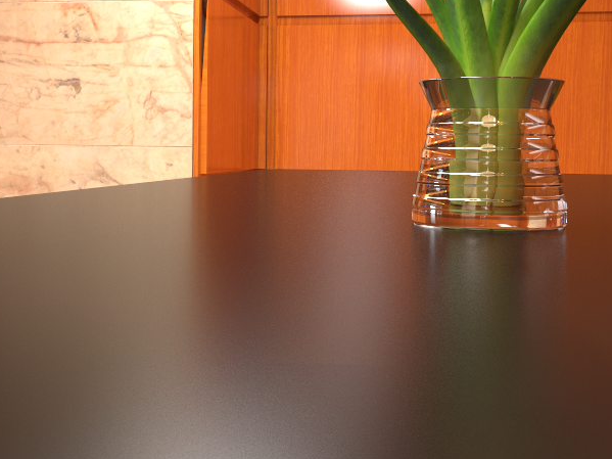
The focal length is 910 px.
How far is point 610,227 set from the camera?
0.64m

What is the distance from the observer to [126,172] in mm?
3716

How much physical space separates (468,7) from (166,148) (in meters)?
3.17

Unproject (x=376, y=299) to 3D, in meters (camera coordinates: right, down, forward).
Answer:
(0.02, 0.02, 0.32)

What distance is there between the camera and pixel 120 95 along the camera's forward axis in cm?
369

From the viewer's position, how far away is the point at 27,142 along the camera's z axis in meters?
3.77

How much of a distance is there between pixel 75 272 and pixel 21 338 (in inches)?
5.1

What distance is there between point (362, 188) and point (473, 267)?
80 cm

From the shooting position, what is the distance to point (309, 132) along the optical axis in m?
4.71

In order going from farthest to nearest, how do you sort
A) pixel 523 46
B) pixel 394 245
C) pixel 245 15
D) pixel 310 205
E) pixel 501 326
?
pixel 245 15 → pixel 310 205 → pixel 523 46 → pixel 394 245 → pixel 501 326

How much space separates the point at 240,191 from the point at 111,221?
0.45 meters

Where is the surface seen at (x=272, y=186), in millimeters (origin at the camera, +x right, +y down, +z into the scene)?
(-46, -58, 1228)

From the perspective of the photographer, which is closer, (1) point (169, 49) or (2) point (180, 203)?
(2) point (180, 203)

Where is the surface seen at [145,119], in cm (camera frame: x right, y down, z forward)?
(-66, -45, 369)

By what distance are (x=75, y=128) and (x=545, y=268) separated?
3.52 metres

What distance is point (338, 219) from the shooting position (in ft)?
2.22

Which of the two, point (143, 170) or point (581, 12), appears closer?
point (143, 170)

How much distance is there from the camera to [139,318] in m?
0.28

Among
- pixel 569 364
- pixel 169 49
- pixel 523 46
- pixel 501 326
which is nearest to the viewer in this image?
pixel 569 364

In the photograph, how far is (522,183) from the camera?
594mm

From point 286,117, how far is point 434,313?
4.48 m

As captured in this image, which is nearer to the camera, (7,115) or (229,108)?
(7,115)

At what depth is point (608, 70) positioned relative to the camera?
4.47 m
